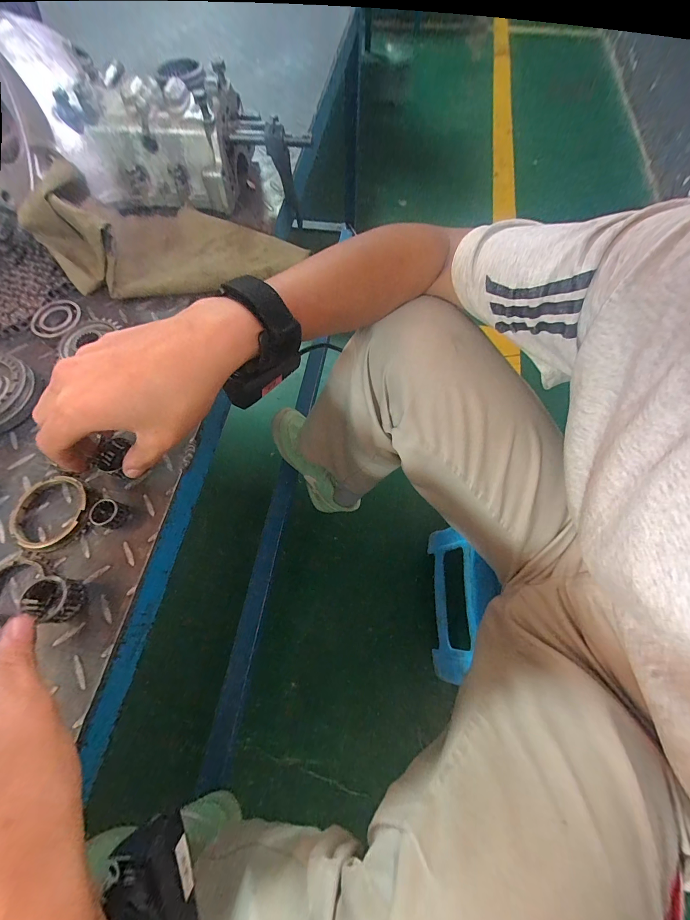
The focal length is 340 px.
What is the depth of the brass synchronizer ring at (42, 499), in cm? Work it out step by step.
Edge pixels: (10, 514), (85, 514)
Physical size ≈ 6.1 cm
Apparent size = 85 − 10 = 75 px
Depth = focal length × physical size / apparent size = 340 × 6.1 / 75 = 27.7 cm
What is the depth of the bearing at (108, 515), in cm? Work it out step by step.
Edge pixels: (88, 513), (129, 513)
Physical size ≈ 3.3 cm
Apparent size = 129 − 88 = 41 px
Depth = focal length × physical size / apparent size = 340 × 3.3 / 41 = 27.4 cm
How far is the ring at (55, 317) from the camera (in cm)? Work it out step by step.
Edge pixels: (33, 334), (76, 302)
Physical size ≈ 5.6 cm
Apparent size = √((76 − 33)² + (334 − 302)²) = 54 px
Depth = focal length × physical size / apparent size = 340 × 5.6 / 54 = 35.3 cm
